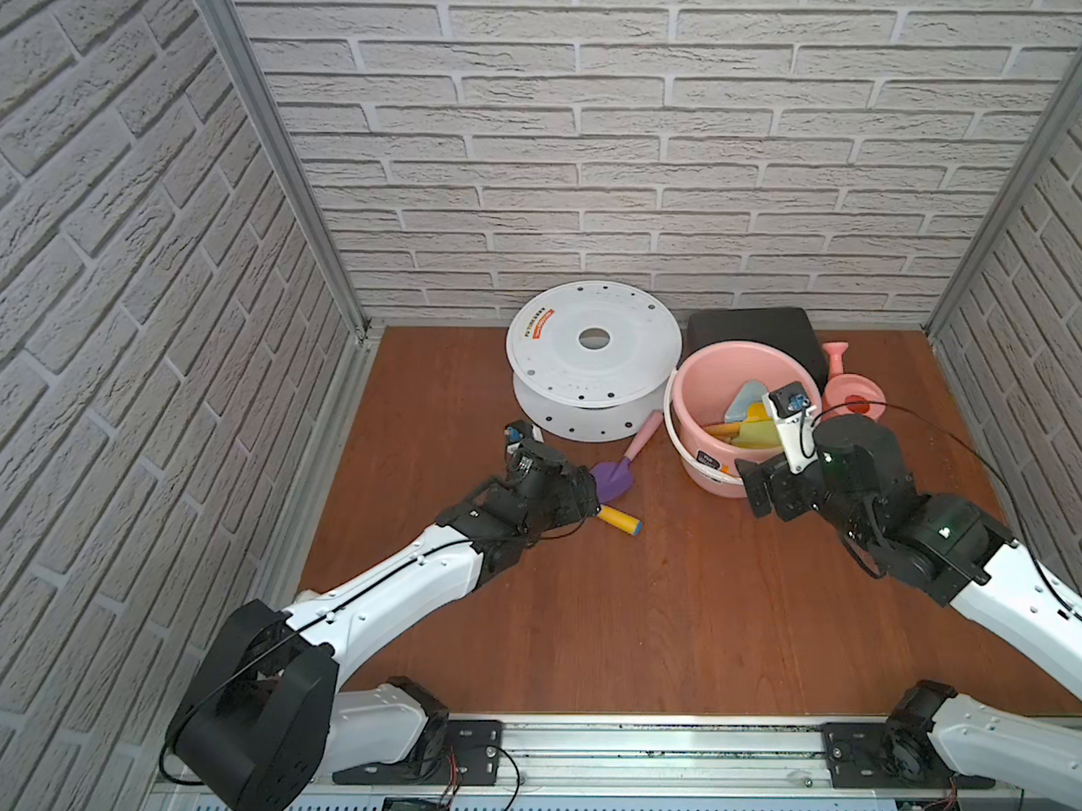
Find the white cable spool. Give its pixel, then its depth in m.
(589, 362), 1.046 m
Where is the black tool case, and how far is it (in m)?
(796, 320), 1.177 m
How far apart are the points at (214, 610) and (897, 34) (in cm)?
124.4
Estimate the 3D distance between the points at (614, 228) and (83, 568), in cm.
85.9
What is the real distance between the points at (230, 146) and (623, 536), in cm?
80.4
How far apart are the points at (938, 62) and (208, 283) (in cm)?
106.1
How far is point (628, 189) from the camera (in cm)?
103.6
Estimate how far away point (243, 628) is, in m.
0.436
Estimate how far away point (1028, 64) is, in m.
0.869
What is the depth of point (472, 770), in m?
0.740
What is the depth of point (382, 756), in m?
0.605
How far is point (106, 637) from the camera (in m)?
0.655
